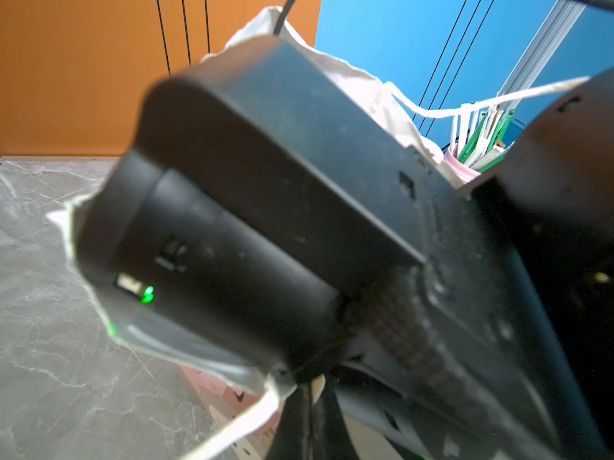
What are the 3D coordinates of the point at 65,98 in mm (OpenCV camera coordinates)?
(-433, -221, 470)

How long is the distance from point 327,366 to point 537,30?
0.944 metres

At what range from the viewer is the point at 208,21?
447 mm

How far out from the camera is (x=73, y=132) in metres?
0.510

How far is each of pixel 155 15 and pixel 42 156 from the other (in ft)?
1.106

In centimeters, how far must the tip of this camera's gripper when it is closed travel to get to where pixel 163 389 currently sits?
27.9

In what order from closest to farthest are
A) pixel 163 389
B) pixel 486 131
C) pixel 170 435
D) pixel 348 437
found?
1. pixel 348 437
2. pixel 170 435
3. pixel 163 389
4. pixel 486 131

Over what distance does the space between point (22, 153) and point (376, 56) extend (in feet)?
2.436

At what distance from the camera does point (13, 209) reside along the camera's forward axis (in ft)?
1.329

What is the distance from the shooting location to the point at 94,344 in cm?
30.9

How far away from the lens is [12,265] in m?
0.351

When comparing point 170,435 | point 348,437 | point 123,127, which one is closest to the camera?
point 348,437

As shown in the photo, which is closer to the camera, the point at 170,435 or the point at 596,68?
the point at 170,435

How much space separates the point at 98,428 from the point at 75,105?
0.505m

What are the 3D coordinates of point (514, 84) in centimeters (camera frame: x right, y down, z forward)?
(57.3, -37.7, 69.2)

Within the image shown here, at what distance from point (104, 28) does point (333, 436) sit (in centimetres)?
60.0

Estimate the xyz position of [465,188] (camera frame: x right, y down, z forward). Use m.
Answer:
(0.053, -0.013, 0.085)

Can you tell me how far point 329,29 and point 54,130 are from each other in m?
0.559

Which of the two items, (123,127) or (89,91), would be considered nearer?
(89,91)

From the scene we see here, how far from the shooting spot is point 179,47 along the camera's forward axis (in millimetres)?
463

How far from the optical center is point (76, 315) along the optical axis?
1.069 feet

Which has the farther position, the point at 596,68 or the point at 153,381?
the point at 596,68

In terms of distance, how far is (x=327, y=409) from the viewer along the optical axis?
0.070 metres

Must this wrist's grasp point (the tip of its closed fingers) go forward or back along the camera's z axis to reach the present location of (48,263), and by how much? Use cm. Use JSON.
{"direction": "forward", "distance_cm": 26.6}

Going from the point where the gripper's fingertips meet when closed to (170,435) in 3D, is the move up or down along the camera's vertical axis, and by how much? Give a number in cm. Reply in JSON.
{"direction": "down", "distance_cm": 14.7}

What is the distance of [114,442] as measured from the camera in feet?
0.849

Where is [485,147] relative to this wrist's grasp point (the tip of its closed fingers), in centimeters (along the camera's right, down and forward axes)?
(31.7, -18.8, 35.5)
